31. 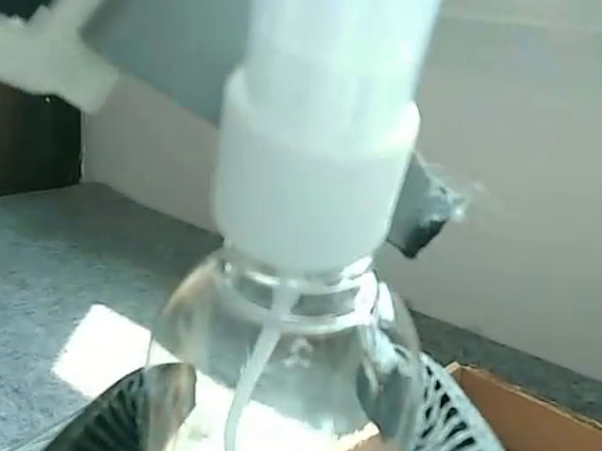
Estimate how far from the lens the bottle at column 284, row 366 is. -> 3.6 in
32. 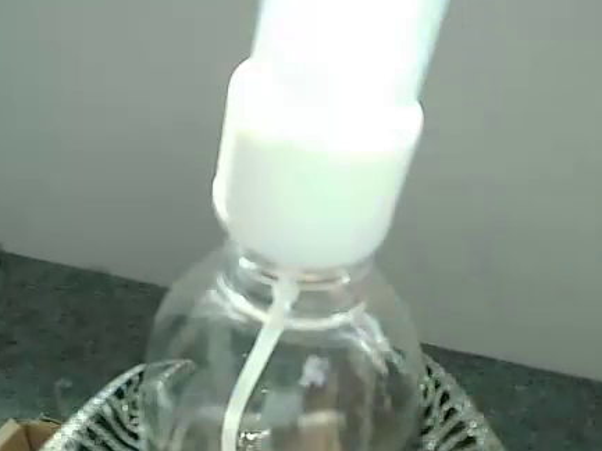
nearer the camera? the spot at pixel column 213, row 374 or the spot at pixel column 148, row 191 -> the spot at pixel column 213, row 374
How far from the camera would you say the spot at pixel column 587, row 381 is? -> 12.3 in
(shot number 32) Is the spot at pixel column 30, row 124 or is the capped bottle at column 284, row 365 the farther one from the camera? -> the spot at pixel column 30, row 124
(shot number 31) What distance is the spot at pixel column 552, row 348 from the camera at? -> 18.9 in
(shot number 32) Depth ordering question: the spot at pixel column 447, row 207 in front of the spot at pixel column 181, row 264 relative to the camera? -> yes
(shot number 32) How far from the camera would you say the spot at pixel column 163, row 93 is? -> 10.9 in
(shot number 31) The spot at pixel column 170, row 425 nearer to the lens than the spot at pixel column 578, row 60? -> yes
